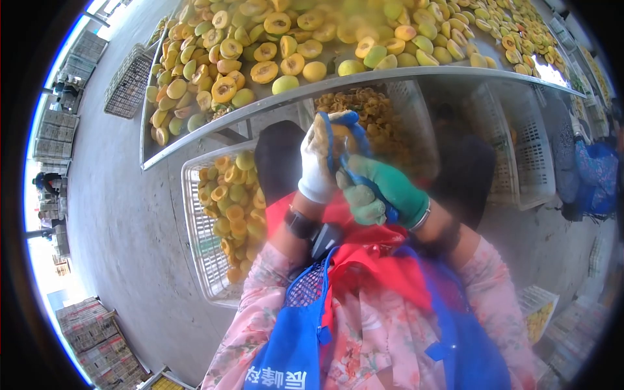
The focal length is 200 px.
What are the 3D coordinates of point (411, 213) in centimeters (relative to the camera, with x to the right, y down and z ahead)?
(11.8, 2.3, 26.5)

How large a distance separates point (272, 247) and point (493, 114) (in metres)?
0.86

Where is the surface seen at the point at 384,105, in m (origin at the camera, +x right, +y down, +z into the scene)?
(0.224, -0.357, 0.702)

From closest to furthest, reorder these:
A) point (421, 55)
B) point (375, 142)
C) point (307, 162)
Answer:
1. point (307, 162)
2. point (421, 55)
3. point (375, 142)

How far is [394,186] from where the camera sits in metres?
0.25

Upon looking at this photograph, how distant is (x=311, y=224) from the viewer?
1.062ft

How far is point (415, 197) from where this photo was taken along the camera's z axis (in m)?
0.26

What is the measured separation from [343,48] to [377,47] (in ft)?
0.38

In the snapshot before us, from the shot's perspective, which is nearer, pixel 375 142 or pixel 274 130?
pixel 274 130

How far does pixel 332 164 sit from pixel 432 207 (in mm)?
161

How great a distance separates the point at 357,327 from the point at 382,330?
1.10 inches

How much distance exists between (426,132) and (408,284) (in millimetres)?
461

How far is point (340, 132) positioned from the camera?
0.28 meters

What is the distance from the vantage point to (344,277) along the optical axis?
0.788ft

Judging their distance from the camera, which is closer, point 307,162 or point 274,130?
point 307,162

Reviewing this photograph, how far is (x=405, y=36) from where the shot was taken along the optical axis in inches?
12.74

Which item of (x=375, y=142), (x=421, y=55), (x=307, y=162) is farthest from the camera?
(x=375, y=142)

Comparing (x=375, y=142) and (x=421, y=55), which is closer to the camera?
(x=421, y=55)

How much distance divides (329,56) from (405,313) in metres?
0.54

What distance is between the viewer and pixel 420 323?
0.16 meters

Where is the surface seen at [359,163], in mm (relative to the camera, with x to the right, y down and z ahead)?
(42, -44, 261)

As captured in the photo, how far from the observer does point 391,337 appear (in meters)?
0.15

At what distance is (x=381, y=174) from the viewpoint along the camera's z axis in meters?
0.25
